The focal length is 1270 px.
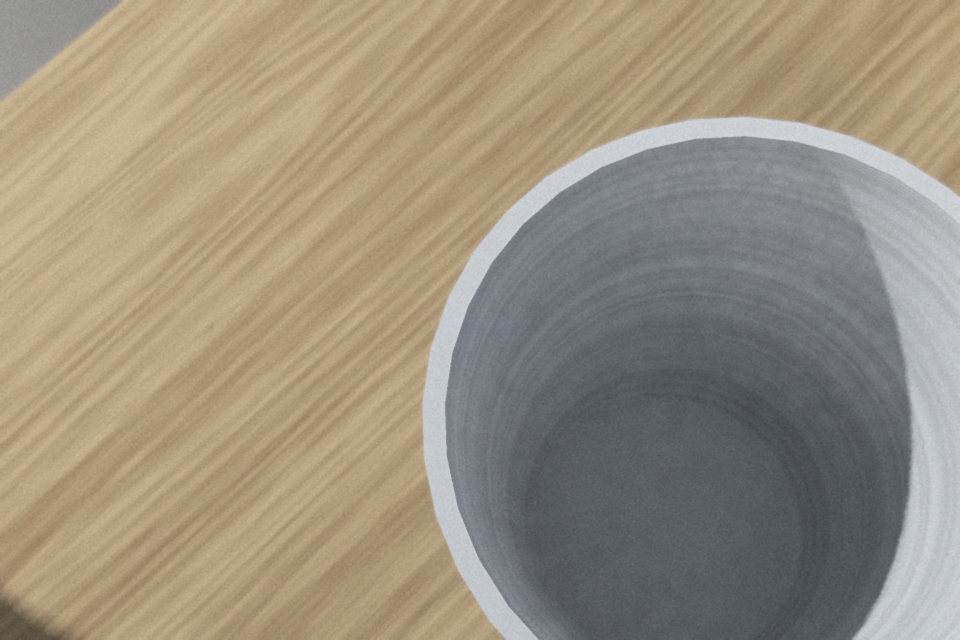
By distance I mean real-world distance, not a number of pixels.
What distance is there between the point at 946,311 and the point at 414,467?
12.3 cm

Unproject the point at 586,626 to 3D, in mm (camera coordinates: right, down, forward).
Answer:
(22, 62, 258)

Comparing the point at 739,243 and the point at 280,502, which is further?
the point at 280,502

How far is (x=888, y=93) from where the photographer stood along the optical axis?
0.296 m

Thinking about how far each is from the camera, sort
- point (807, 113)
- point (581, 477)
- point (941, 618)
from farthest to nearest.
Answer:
point (807, 113)
point (581, 477)
point (941, 618)

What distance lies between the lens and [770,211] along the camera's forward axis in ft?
0.648

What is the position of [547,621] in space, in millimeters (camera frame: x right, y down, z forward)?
(11, 47, 198)

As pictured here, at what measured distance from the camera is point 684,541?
262mm

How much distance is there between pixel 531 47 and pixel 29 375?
0.452 feet

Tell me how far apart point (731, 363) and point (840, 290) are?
4.4 cm

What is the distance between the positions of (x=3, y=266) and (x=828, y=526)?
0.620ft

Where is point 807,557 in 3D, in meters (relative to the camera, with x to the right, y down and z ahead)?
(0.066, 0.048, 0.256)

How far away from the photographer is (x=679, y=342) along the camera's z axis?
9.64 inches

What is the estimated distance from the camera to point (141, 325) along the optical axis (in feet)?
0.933

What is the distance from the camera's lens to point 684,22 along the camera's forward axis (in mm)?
304

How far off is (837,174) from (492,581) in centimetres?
7.7

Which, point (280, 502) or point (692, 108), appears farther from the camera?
point (692, 108)

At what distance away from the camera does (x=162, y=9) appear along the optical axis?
12.16 inches

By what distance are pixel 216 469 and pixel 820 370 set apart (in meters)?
0.128

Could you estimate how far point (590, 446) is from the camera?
269mm

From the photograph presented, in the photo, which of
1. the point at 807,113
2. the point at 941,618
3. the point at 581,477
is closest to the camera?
the point at 941,618

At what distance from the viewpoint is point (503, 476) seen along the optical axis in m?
0.221

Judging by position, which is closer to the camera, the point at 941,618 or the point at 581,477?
the point at 941,618
